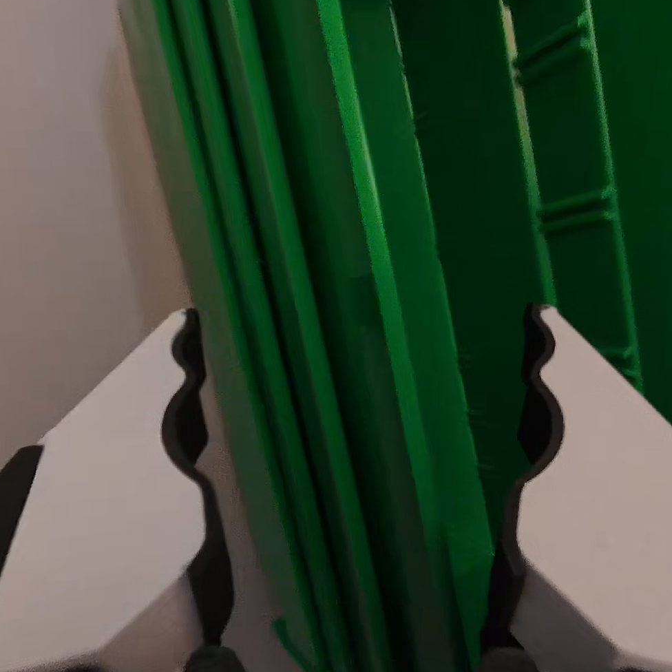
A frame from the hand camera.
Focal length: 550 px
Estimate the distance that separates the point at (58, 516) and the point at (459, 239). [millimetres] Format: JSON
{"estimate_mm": 170}
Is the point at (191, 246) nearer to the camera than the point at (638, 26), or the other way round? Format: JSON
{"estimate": "point at (638, 26)"}
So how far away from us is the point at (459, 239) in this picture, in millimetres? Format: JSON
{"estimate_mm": 211}
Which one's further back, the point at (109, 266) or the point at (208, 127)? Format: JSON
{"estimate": "point at (109, 266)"}
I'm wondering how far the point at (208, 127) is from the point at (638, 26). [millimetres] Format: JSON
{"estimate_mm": 115}
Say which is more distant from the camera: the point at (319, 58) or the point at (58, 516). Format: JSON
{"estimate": "point at (319, 58)"}
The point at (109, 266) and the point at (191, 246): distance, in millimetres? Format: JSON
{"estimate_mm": 63}
